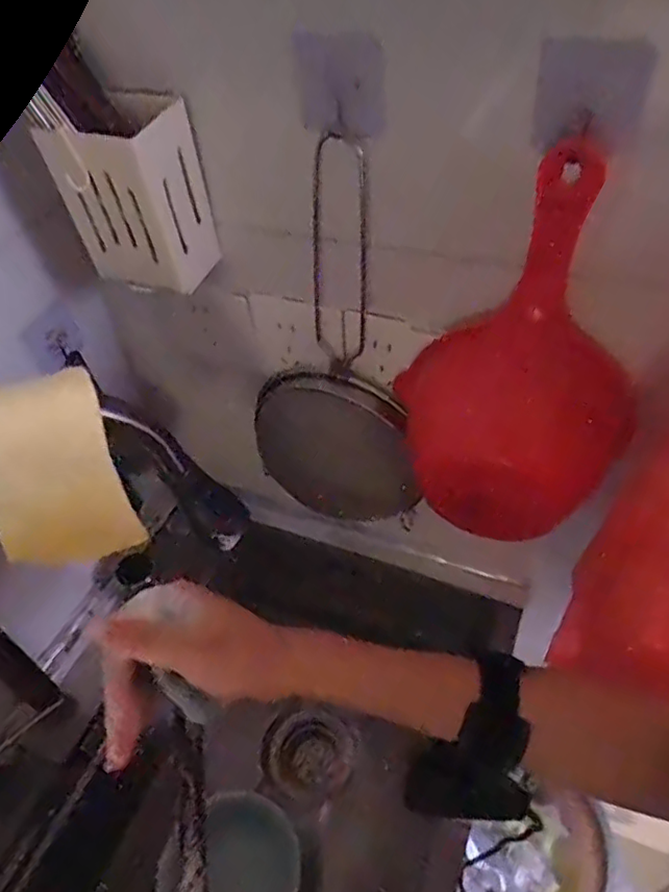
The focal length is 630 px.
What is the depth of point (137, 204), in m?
0.427
